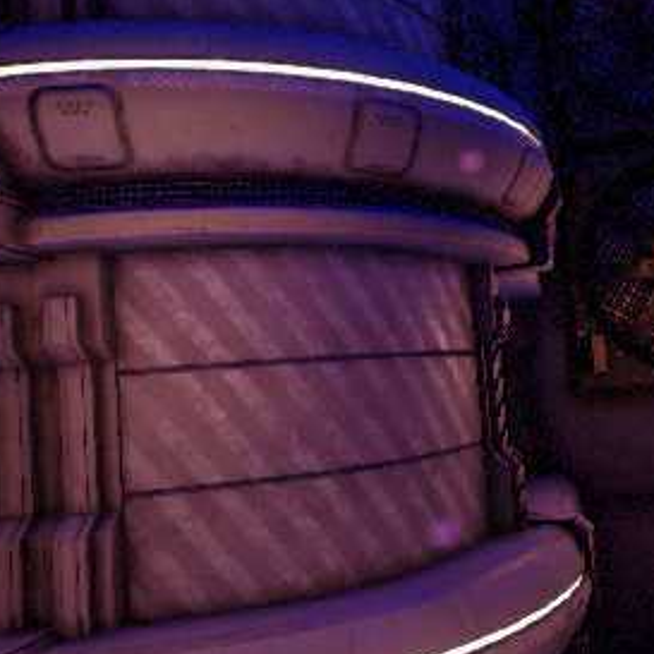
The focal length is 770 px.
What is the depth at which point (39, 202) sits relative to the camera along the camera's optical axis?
643cm

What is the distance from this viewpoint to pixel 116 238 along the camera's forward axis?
6.25 m

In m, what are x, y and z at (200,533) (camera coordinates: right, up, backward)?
(-0.98, -1.69, -6.61)

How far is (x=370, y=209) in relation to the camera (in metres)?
6.56

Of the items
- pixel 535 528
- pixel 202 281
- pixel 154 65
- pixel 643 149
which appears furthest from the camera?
pixel 643 149

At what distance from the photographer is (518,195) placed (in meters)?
7.81

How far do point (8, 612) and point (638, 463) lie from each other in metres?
10.1

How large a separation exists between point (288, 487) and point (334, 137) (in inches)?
116

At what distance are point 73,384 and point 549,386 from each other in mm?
9016

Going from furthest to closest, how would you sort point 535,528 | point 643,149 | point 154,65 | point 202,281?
1. point 643,149
2. point 535,528
3. point 202,281
4. point 154,65

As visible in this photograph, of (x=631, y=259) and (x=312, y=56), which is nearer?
(x=312, y=56)

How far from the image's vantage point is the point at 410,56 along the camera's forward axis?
21.9 ft

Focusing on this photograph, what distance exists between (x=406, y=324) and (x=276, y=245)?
1494 millimetres

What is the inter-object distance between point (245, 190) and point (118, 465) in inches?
96.8

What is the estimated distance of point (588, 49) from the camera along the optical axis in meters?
13.0

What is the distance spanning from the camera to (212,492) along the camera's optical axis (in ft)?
21.8

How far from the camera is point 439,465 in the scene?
7531mm

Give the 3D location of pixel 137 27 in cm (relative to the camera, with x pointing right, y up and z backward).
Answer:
(-136, 225, -608)

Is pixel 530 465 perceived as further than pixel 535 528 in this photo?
Yes

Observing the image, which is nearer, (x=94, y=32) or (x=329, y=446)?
(x=94, y=32)

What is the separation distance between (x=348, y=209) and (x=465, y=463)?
10.1ft

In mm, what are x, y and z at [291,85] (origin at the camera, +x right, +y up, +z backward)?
(-229, 1876, -6057)

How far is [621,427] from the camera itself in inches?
507
